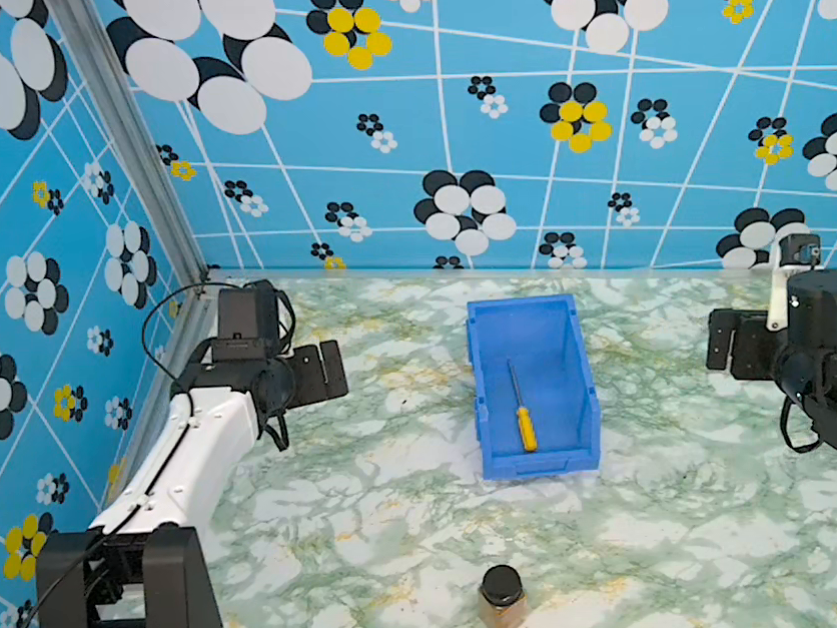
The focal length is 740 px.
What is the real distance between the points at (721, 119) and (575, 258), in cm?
32.6
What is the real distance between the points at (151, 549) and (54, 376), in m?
0.557
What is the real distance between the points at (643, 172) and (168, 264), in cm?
77.4
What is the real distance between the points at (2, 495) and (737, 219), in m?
1.065
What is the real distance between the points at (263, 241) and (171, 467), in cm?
75.4
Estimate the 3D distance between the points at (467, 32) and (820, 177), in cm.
57.5
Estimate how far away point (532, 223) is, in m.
1.208
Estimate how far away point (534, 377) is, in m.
1.088
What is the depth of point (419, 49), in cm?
96.6
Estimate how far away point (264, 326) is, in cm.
72.5
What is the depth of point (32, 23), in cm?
85.3
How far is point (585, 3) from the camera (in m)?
0.923
